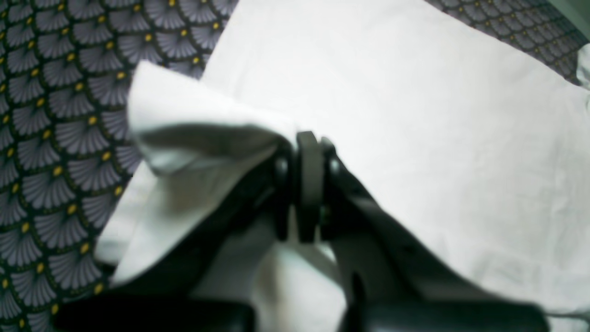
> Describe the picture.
A black gripper is at a piece of white fabric lying on a dark, fan-patterned surface.
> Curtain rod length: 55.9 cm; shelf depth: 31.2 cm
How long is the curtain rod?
55.9 cm
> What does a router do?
Forwards data between networks
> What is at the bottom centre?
It's a black gripper, out of focus.
> Which is at a greater distance from the camera, the point at (297, 288) or the T-shirt at pixel (415, 115)?
The T-shirt at pixel (415, 115), it's more distant.
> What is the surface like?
Dark, with a repeating fan pattern
